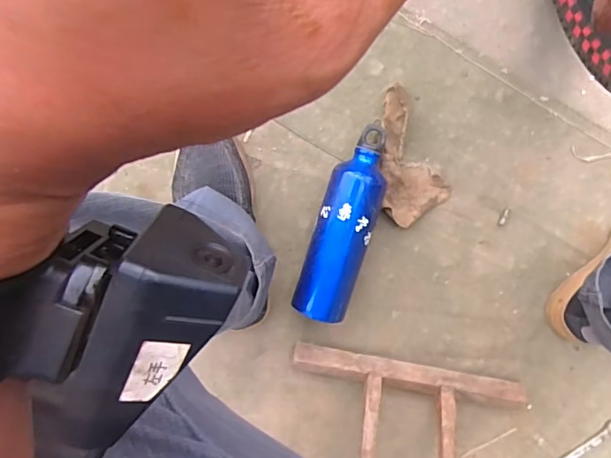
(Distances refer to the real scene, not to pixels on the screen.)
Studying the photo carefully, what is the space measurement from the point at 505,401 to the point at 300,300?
0.308 meters

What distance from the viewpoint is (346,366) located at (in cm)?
65.5

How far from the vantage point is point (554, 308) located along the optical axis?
25.06 inches

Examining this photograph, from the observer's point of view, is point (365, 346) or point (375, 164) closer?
point (375, 164)

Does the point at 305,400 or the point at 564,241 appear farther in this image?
the point at 305,400

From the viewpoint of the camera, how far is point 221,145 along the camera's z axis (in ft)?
2.017

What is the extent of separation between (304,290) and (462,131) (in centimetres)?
28.7

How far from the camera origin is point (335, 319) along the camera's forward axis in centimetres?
62.9

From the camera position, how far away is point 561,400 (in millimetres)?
666

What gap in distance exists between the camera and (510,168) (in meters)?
0.629

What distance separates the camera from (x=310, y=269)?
24.30 inches

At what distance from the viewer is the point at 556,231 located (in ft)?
2.102

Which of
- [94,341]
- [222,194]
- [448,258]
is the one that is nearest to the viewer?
[94,341]

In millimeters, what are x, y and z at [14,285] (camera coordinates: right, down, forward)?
(-63, 12, 114)

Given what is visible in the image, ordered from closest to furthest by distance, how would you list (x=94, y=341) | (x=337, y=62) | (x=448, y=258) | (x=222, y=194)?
1. (x=337, y=62)
2. (x=94, y=341)
3. (x=222, y=194)
4. (x=448, y=258)

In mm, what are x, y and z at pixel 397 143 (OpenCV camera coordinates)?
(117, -108, 616)

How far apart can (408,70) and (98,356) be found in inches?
22.21

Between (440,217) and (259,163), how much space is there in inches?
9.73

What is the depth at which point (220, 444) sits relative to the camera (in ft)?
0.961

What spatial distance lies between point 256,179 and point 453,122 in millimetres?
264

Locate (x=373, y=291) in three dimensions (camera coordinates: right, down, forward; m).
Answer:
(0.094, 0.085, 0.668)

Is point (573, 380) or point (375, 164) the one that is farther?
point (573, 380)

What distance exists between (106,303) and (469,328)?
619 mm
